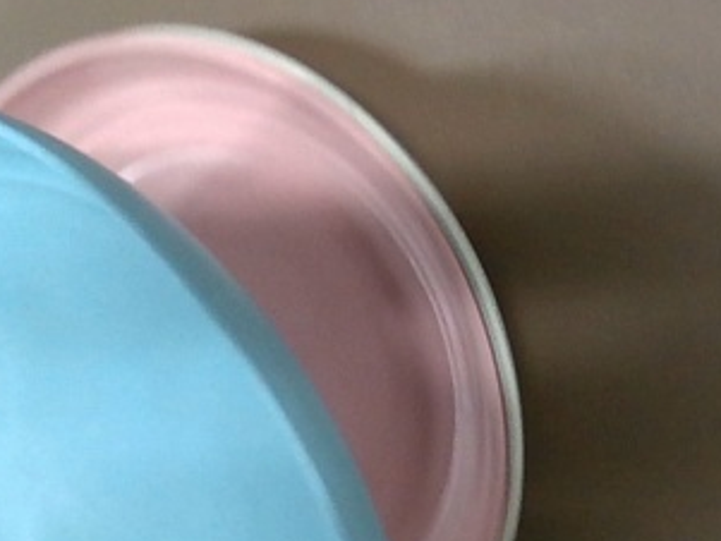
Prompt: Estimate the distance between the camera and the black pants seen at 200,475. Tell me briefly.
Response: I can't find the black pants in this picture.

Prompt: Can you tell how far the surface at 204,104 is from the camera? Tell me briefly.
Response: About 256 millimetres from the camera.

Prompt: Find the light blue plate and give the pixel.
Response: 13,539

